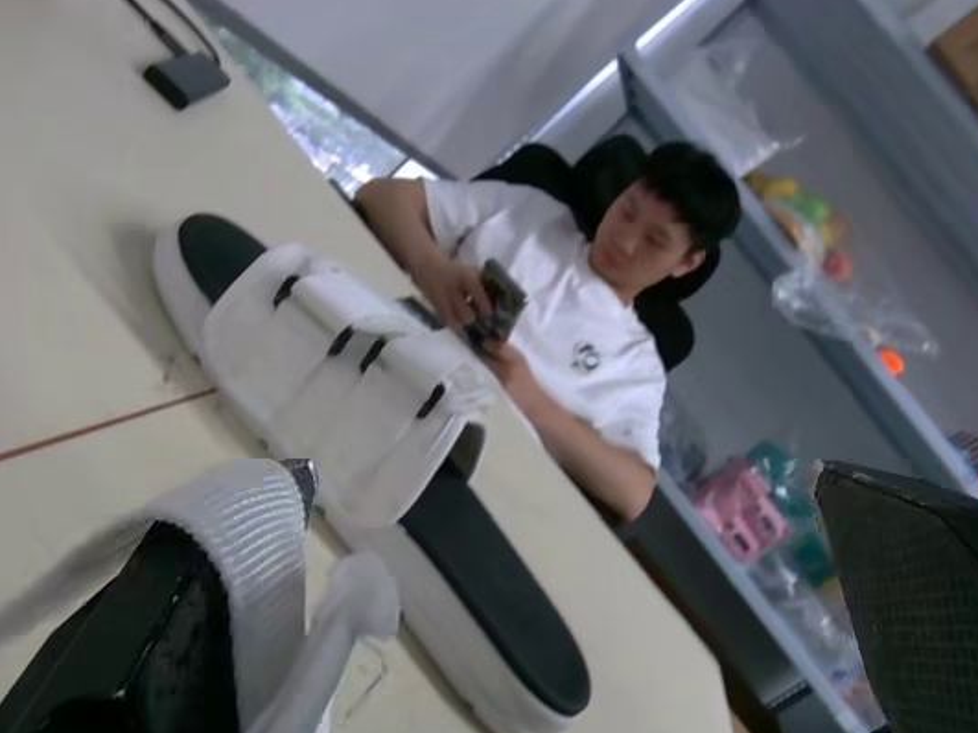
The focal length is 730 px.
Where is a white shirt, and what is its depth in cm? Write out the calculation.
Location: (592, 354)
Edge pixels: (471, 182), (658, 440)
Apparent size = √((658 − 471)² + (440 − 182)²) = 319 px
True size ≈ 51.3 cm
Depth = focal length × true size ÷ apparent size = 730 × 51.3 ÷ 319 = 117.4 cm
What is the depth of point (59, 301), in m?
0.229
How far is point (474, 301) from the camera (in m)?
0.933
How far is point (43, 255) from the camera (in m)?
0.236
